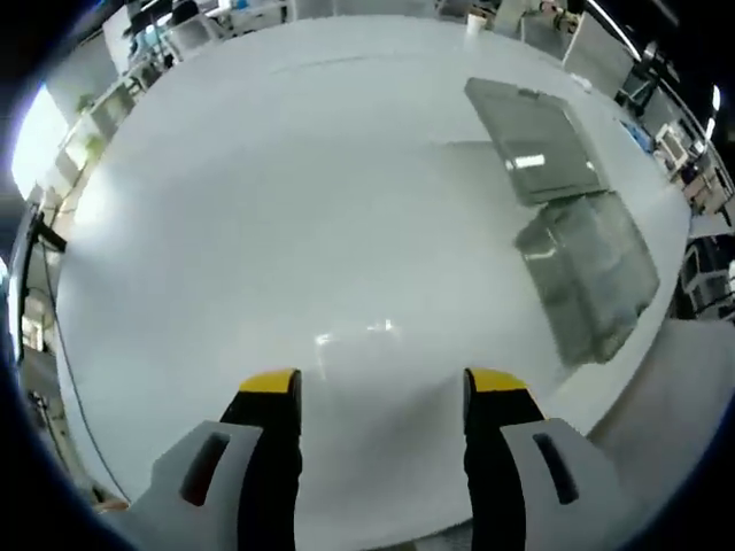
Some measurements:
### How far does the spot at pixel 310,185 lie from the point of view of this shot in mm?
180

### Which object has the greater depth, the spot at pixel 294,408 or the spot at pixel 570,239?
spot at pixel 570,239

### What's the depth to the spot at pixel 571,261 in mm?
142

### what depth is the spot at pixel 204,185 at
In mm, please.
179

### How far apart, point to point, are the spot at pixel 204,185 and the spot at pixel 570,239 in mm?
315

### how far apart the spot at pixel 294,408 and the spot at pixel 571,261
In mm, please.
199

